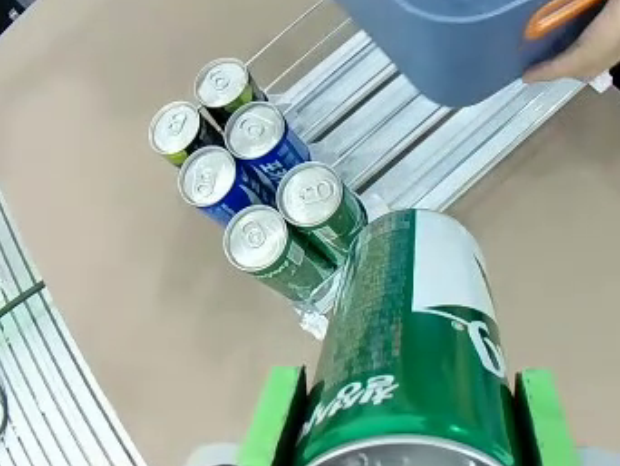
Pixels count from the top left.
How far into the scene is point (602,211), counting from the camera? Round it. 0.55m
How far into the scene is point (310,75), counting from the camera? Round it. 0.68m
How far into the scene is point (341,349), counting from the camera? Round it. 0.14m
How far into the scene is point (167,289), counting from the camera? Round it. 0.67m
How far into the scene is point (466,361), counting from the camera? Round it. 0.12m
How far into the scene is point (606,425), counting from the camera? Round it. 0.50m
